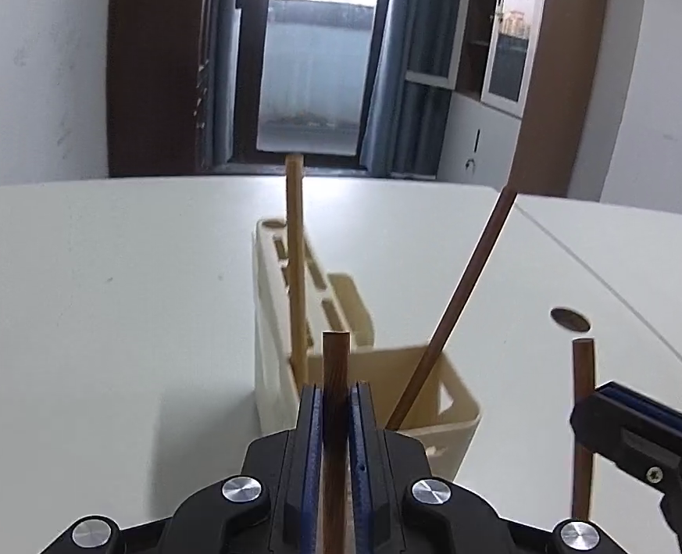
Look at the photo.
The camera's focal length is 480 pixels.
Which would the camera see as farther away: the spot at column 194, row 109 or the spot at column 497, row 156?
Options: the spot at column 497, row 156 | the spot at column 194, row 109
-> the spot at column 497, row 156
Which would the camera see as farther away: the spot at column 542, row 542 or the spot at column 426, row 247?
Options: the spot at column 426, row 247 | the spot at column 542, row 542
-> the spot at column 426, row 247
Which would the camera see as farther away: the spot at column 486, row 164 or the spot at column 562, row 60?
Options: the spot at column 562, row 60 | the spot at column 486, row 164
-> the spot at column 486, row 164
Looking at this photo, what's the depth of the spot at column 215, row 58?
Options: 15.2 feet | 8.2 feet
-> 8.2 feet
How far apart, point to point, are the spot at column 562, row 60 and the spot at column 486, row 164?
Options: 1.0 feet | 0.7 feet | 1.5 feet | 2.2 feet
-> 2.2 feet
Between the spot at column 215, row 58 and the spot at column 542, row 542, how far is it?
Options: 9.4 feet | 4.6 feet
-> 9.4 feet
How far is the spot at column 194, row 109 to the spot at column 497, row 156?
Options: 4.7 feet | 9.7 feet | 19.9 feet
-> 4.7 feet
